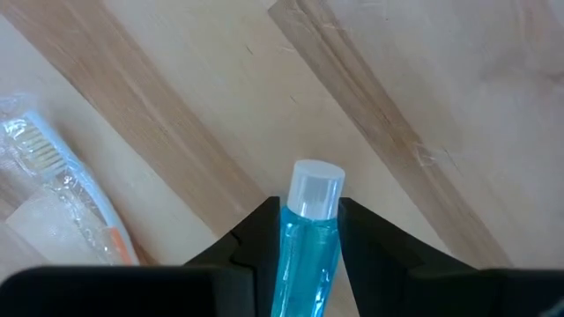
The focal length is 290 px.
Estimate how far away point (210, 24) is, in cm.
12.2
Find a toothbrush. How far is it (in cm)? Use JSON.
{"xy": [49, 157], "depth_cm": 14.5}
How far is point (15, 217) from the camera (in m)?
0.16
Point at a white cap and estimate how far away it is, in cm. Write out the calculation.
Position in the image: (318, 177)
Opposite edges: (310, 218), (321, 161)
Apparent size = sqrt((321 - 310)**2 + (218 - 161)**2) = 58 px
Physical size ~ 2.6 cm
Distance = focal length * physical size / apparent size = 290 * 2.6 / 58 = 13.0 cm
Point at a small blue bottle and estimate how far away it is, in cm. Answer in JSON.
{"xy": [310, 246], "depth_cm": 13.2}
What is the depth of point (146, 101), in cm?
13.4
